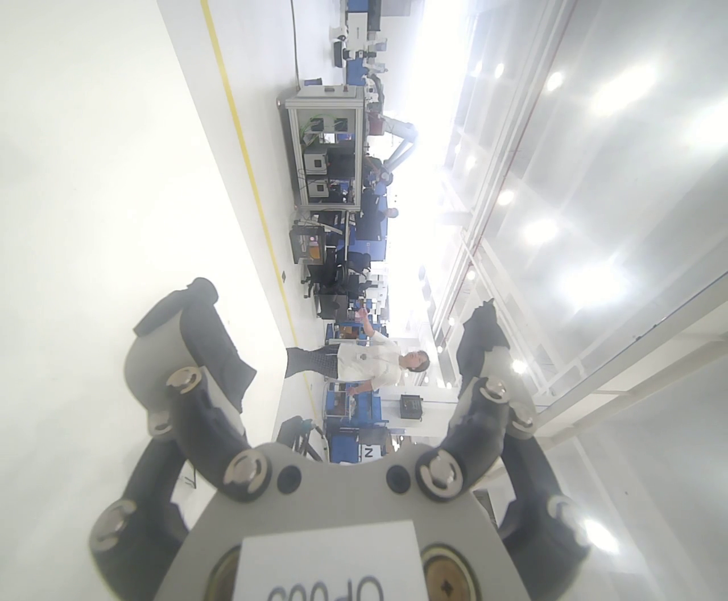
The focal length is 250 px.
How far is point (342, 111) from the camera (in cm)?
267.1
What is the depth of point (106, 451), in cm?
26.6
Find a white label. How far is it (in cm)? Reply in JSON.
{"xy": [372, 562], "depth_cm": 5.3}
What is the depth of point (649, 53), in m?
2.798
